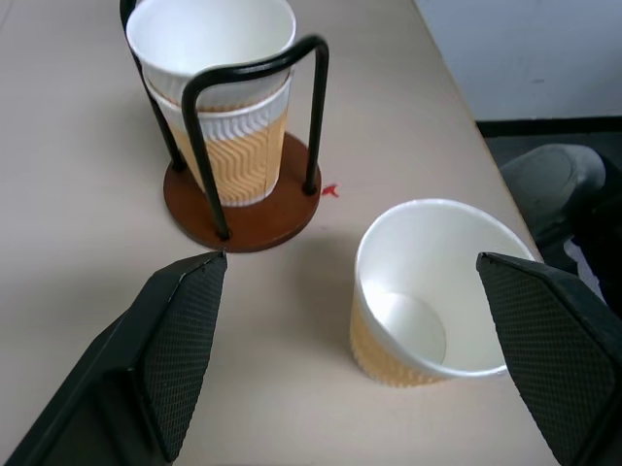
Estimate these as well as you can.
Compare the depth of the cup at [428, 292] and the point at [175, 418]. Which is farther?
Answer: The cup at [428, 292].
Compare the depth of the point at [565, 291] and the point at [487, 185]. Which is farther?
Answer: The point at [487, 185].
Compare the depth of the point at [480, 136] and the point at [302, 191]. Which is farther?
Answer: The point at [480, 136].
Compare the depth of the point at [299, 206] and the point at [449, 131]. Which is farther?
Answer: The point at [449, 131].
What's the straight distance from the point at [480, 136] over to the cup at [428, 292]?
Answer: 16.3 centimetres.
